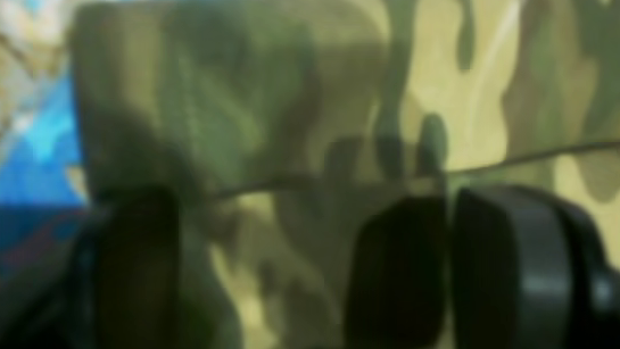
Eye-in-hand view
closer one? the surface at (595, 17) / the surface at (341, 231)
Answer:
The surface at (341, 231).
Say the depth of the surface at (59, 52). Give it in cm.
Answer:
Approx. 14.8 centimetres.
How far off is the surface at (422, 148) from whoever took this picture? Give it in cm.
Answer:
Approx. 13.9 centimetres.
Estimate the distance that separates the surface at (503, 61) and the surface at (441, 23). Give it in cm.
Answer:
Approx. 1.7 centimetres.
